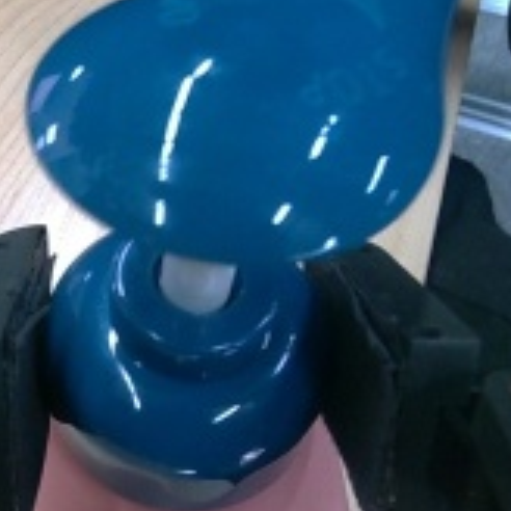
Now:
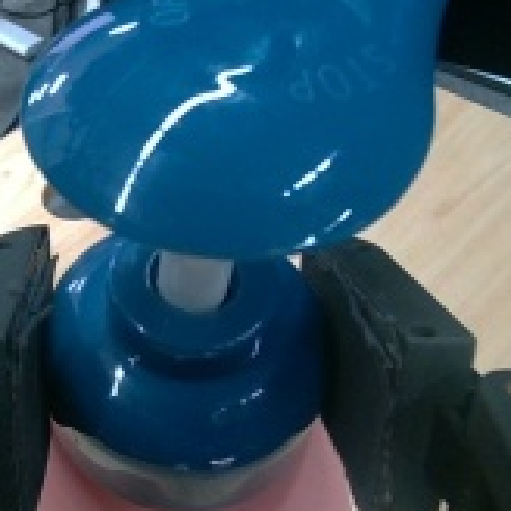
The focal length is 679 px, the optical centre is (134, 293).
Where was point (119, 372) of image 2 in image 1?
moved
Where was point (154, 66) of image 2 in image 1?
moved
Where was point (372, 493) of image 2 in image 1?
on the gripper
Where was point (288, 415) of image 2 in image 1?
on the gripper
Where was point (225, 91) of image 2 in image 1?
moved
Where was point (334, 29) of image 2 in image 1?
on the gripper
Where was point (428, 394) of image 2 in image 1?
on the gripper
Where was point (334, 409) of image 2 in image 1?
on the gripper
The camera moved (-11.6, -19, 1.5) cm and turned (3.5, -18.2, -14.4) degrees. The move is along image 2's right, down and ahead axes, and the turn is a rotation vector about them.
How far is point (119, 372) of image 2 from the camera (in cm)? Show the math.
Same point in image 1: it moved, so can't triangulate
Depth ~ 9.2 cm
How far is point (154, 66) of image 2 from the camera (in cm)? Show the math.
Same point in image 1: it moved, so can't triangulate
Depth ~ 6.5 cm
